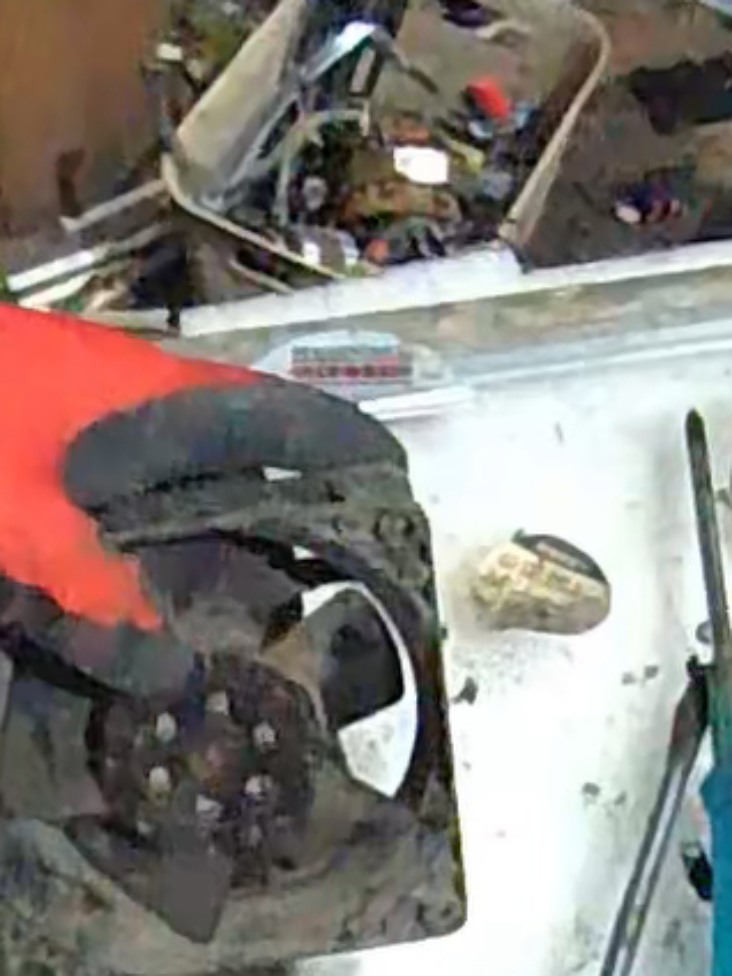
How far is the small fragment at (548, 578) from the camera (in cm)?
47.4
